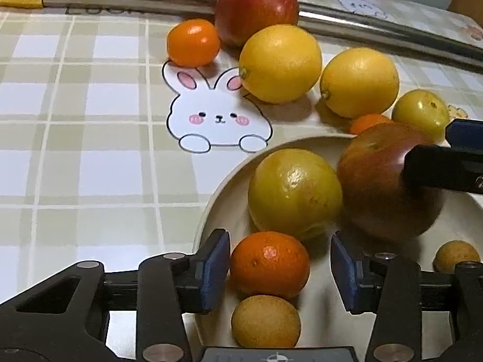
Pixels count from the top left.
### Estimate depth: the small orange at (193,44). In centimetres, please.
It's roughly 26.8 cm from the lens.

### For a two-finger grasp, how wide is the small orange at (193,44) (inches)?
Something like 1.5 in.

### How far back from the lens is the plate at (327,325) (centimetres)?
Roughly 17.5 cm from the viewpoint.

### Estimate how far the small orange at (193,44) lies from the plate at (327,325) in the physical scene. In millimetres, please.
Just about 202 mm.

